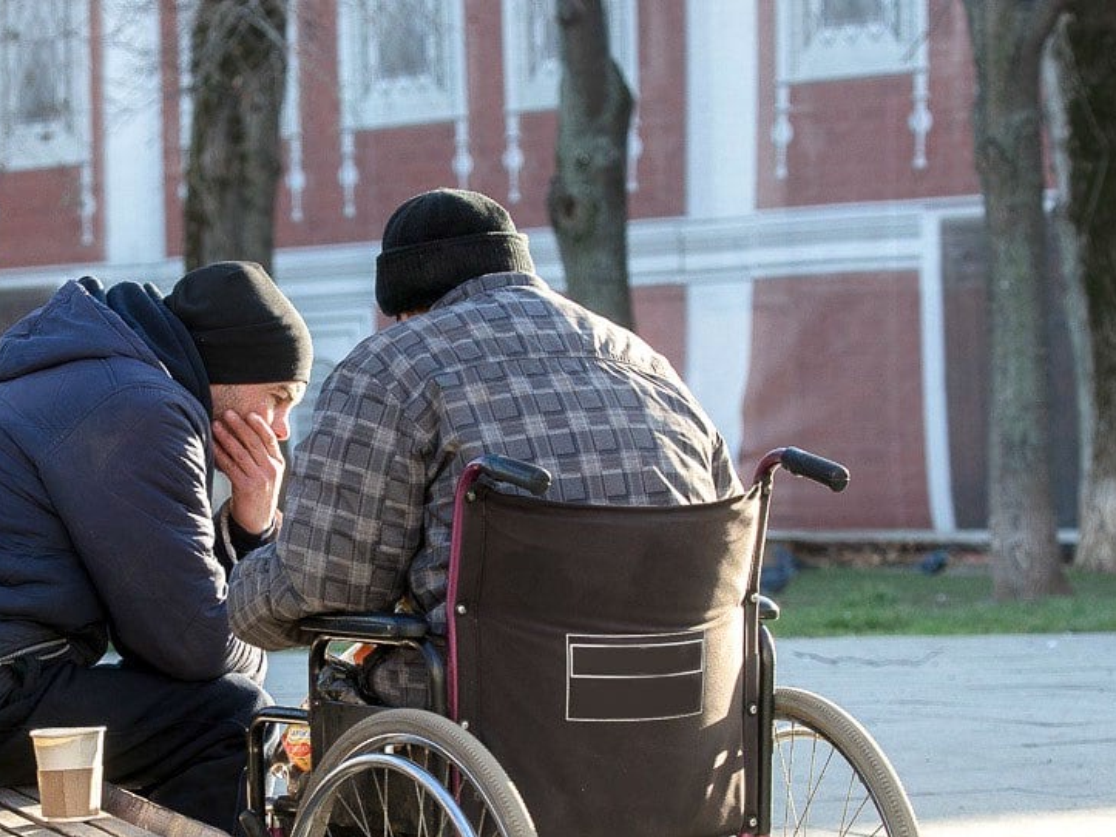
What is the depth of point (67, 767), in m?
7.20
